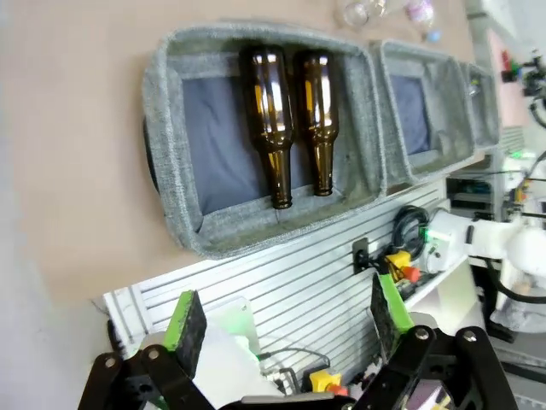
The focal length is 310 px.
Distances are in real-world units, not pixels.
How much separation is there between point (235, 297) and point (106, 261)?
296 mm

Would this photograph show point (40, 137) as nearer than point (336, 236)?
Yes

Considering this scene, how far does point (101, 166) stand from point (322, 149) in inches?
10.52

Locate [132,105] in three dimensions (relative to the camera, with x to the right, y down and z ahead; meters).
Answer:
(-0.149, -0.110, 0.293)

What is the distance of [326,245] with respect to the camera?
2.200 feet

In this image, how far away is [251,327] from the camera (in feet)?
1.85

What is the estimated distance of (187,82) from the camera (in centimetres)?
31.2

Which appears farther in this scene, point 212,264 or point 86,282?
point 212,264

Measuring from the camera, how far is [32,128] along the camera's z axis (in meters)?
0.23

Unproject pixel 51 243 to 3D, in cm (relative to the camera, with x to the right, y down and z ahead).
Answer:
(-22.7, 3.5, 26.0)

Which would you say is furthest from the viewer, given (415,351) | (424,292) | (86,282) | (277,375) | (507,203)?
(507,203)

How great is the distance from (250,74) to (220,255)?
0.20 m

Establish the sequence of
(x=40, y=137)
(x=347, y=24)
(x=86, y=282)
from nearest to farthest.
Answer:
1. (x=40, y=137)
2. (x=86, y=282)
3. (x=347, y=24)

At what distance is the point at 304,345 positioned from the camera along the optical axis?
0.67 m

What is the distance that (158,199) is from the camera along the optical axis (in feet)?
1.06

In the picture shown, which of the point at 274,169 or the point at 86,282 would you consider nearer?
the point at 86,282

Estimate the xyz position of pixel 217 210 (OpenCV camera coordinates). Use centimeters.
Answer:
(-6.6, 0.1, 35.9)

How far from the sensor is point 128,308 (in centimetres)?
44.0

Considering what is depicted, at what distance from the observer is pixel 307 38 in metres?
0.32

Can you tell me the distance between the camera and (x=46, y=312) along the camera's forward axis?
92.1 cm

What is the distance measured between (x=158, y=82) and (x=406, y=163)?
0.34 m

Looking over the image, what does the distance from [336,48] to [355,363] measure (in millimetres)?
811

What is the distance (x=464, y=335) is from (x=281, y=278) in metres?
0.53
